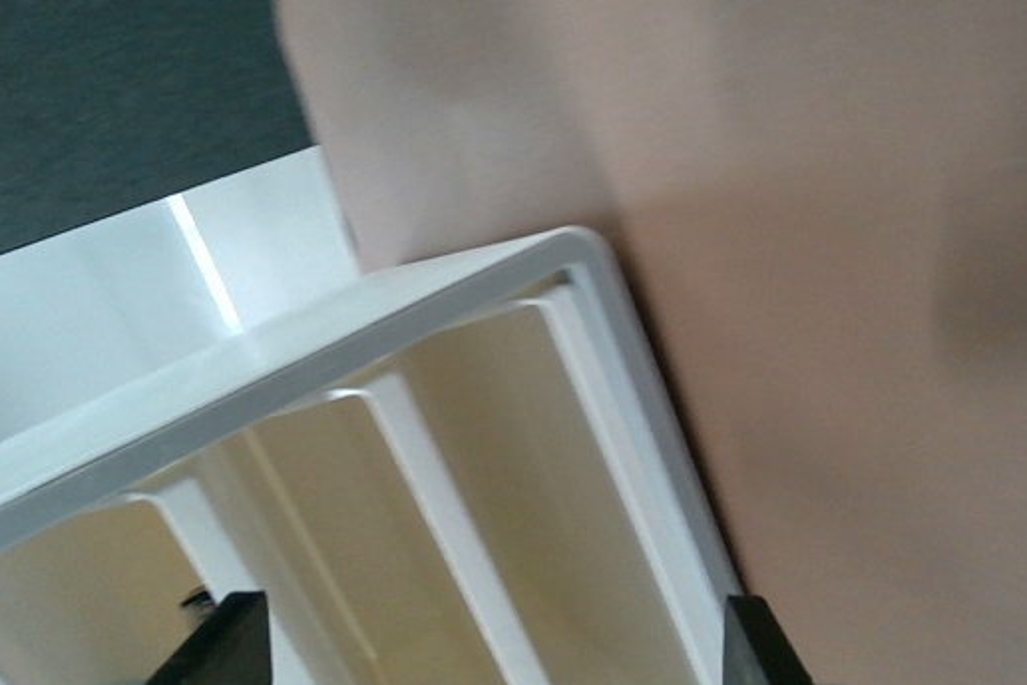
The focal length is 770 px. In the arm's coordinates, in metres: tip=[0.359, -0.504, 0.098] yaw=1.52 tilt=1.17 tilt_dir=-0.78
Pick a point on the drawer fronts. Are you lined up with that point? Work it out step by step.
Drawer fronts: at (480, 556)
Where the gripper would land if lowered vertically: (848, 410)
Gap right in the picture ≈ -0.052 m
Gap up in the picture ≈ -0.072 m
Picture right, in the arm's axes = (cos(yaw), sin(yaw)) = (cos(1.52), sin(1.52)) = (0.051, 0.999)
Picture up, in the arm's axes = (-sin(yaw), cos(yaw)) = (-0.999, 0.051)
Move = gap right * picture right + gap up * picture up = -0.052 * (0.051, 0.999) + (-0.072) * (-0.999, 0.051) = (0.069, -0.056) m
New position = tip + move = (0.359, -0.504) + (0.069, -0.056) = (0.428, -0.560) m
Distance to move = sqrt(0.069^2 + (-0.056)^2) = 0.089 m
Lined up (within 0.02 m)? 0.089 >= 0.02, so no
